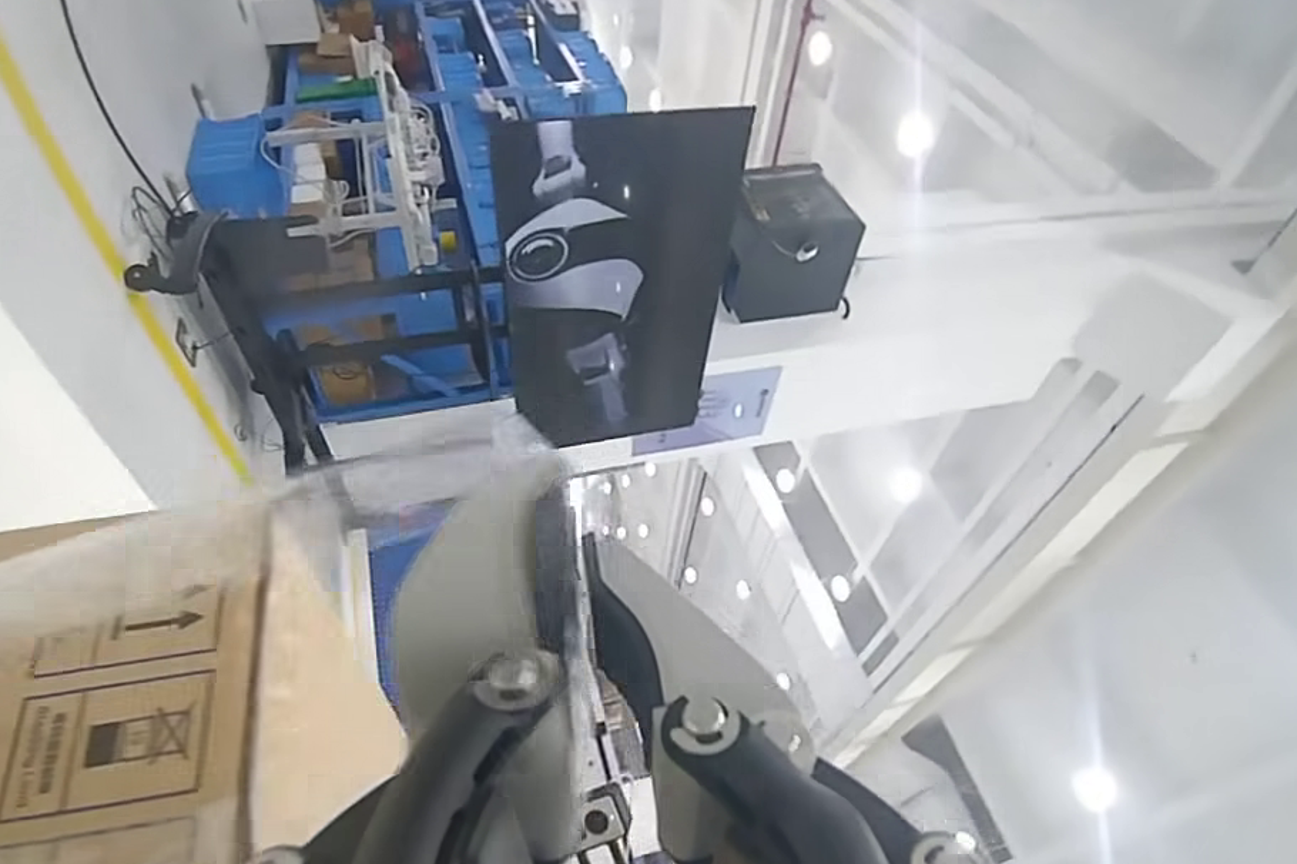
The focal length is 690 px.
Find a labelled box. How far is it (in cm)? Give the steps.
Location: (111, 744)
Endpoints: (9, 761), (206, 731)
Size in pixels = sqrt((206 - 9)^2 + (761 - 731)^2) = 199 px
Physical size: about 4.9 cm
Depth = focal length * physical size / size in pixels = 690 * 4.9 / 199 = 17.0 cm
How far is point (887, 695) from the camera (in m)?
4.941
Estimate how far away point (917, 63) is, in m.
4.187
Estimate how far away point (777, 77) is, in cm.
482.4
